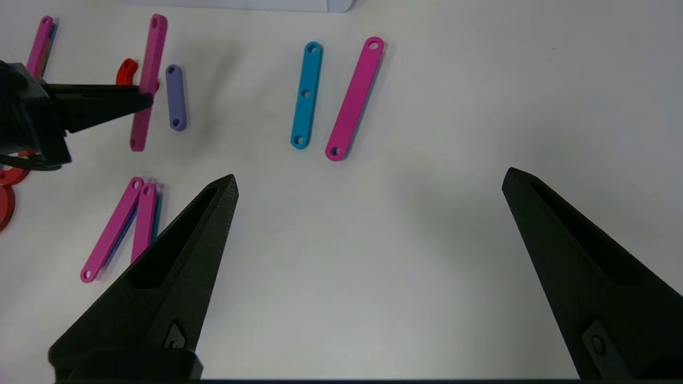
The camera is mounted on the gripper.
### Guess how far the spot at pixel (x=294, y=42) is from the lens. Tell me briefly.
Around 38.4 cm.

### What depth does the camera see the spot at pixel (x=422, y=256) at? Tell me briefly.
Roughly 29.8 cm from the viewpoint.

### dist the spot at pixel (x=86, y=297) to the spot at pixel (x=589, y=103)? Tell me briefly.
Somewhere around 54.2 cm.

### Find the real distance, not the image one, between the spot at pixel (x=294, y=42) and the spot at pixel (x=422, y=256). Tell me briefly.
About 26.7 cm, straight-line.

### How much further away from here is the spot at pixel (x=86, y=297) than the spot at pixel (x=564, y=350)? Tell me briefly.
About 13.4 cm further away.

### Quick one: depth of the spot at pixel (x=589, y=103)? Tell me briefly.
I'd estimate 28.8 cm.

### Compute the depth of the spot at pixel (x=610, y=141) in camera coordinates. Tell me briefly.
The spot at pixel (x=610, y=141) sits about 27.8 cm away.

